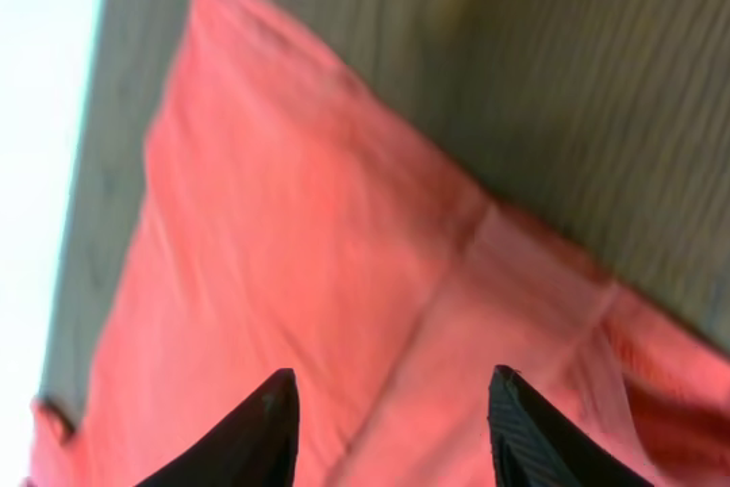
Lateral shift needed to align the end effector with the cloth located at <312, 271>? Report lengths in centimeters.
4.0 centimeters left

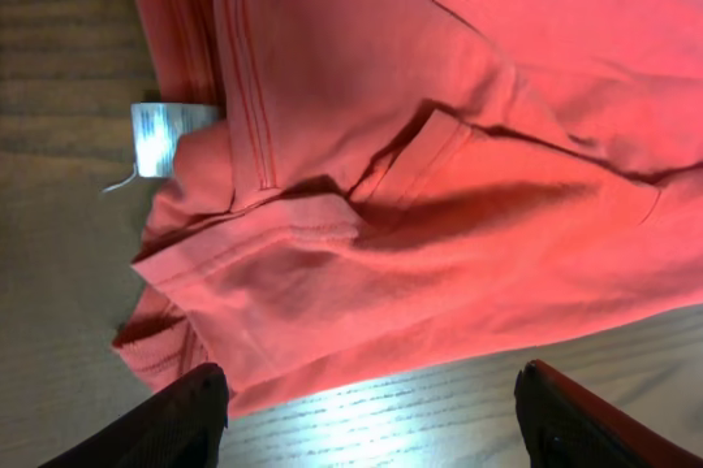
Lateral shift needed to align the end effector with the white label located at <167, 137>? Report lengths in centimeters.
8.7 centimeters left

